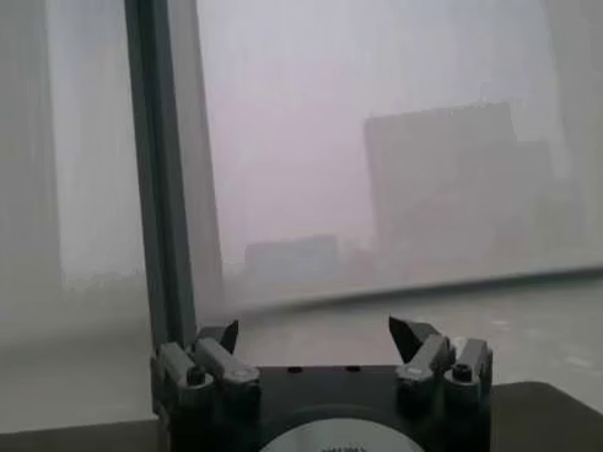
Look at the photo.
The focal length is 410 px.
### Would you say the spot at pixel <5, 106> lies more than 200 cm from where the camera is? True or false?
false

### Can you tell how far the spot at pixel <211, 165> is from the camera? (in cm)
90.9 cm

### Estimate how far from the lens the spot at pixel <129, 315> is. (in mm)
877 mm

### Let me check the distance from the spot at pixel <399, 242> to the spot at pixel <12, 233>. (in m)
0.853 m

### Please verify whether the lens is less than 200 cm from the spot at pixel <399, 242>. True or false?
true

